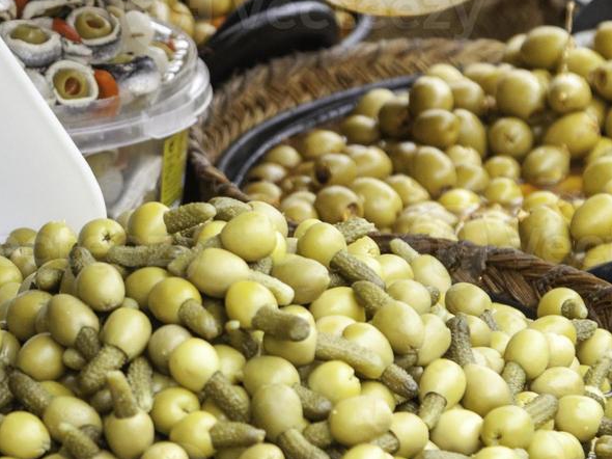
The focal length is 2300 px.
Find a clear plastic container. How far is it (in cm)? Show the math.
Position in the image: (144, 132)
Edges: (104, 203), (197, 48)
Size in pixels = √((197 − 104)² + (203 − 48)²) = 181 px
Actual size ≈ 9.1 cm
Distance = focal length × actual size / size in pixels = 2300 × 9.1 / 181 = 115.6 cm
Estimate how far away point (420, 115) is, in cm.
131.8
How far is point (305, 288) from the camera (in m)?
0.964
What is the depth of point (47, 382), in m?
0.951
